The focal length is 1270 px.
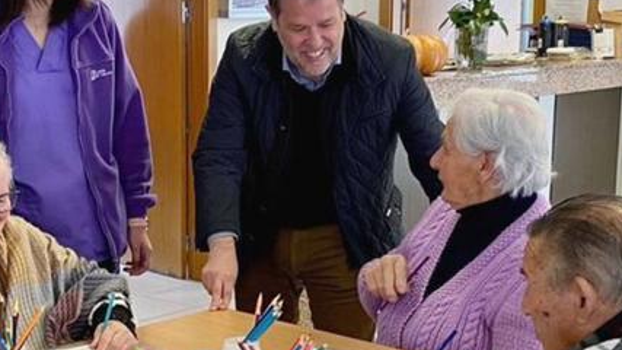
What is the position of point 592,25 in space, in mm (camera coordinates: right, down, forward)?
(1238, -660, 5803)

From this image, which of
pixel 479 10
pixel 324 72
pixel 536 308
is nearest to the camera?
pixel 536 308

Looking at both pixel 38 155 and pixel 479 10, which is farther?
pixel 479 10

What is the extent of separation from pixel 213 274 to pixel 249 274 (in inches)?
11.2

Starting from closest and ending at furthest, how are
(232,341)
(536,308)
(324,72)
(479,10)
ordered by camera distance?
(536,308) → (232,341) → (324,72) → (479,10)

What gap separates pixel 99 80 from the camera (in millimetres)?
3011

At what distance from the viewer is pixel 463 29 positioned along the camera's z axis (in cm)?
520

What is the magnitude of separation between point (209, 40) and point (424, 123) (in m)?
2.87

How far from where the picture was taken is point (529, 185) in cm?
243

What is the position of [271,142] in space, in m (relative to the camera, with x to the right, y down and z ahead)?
(-0.09, -0.08, 2.95)

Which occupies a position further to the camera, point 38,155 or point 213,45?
point 213,45

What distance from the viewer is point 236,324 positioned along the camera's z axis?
103 inches

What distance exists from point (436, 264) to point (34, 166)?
3.21ft

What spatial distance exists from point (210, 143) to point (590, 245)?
1.47 m

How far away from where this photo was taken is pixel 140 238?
10.3ft

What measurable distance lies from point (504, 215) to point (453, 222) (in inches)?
5.0

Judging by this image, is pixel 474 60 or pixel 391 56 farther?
pixel 474 60

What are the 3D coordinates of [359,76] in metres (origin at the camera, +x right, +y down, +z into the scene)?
(0.11, -0.22, 2.90)

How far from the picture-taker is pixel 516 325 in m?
2.33

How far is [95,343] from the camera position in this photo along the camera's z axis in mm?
2351

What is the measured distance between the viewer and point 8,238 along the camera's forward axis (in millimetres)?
2516

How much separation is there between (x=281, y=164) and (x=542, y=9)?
3335mm

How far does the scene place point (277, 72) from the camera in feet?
9.63
